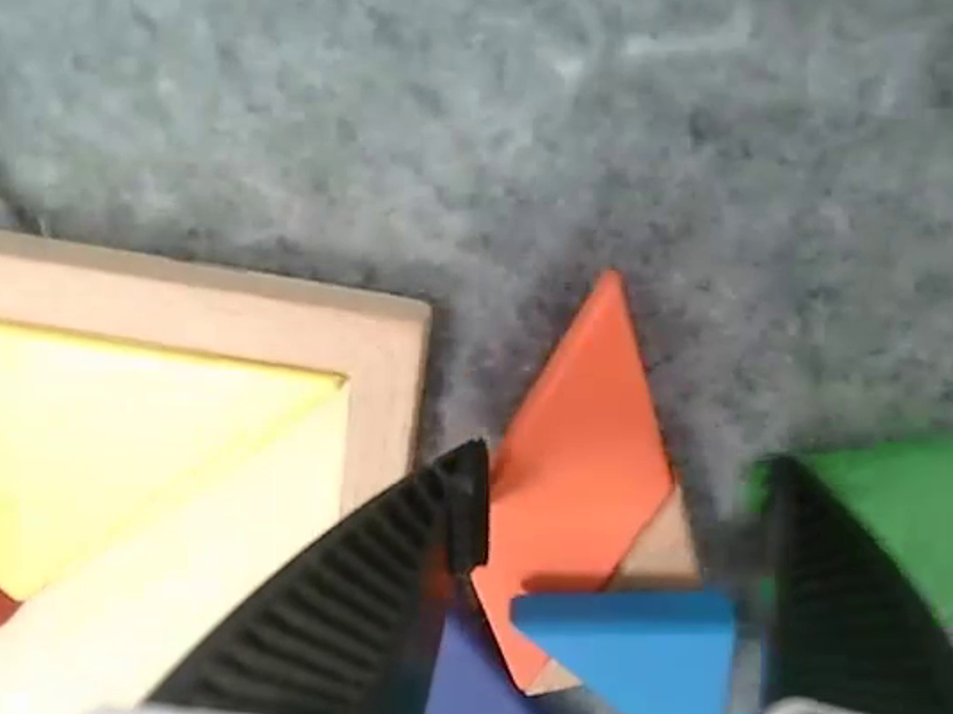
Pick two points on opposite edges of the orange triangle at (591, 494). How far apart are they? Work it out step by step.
Real size: about 2.7 cm
Edges: (502, 440), (647, 528)
Apparent size = sqrt((647 - 502)^2 + (528 - 440)^2) = 170 px
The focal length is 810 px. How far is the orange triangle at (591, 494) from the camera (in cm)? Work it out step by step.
Depth = focal length * real size / apparent size = 810 * 2.7 / 170 = 12.9 cm
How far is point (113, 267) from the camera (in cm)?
11.1
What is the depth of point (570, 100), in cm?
10.6
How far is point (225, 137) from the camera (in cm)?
11.0
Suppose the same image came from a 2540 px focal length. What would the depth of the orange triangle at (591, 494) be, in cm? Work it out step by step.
Depth = focal length * real size / apparent size = 2540 * 2.7 / 170 = 40.3 cm
